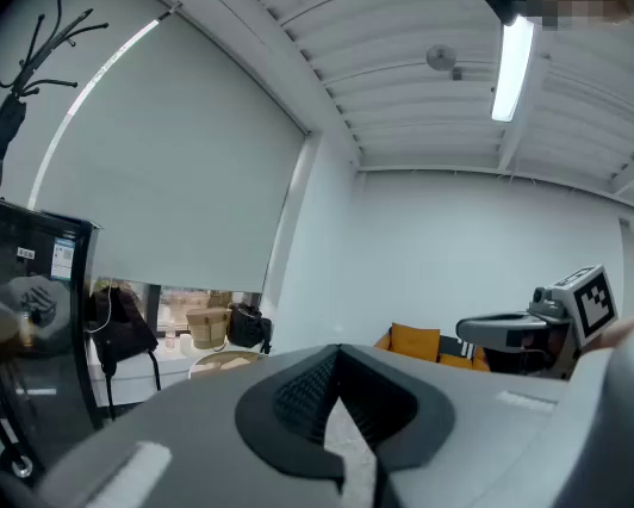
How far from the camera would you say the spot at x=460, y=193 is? Depth: 74.8 inches.
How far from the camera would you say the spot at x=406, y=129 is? Depth: 71.8 inches.
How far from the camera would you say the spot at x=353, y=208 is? Depth: 105.0 inches.
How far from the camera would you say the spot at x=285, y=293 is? Depth: 67.1 inches.
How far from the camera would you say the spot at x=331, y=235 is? Depth: 90.1 inches.
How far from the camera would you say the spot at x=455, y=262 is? Depth: 71.2 inches.
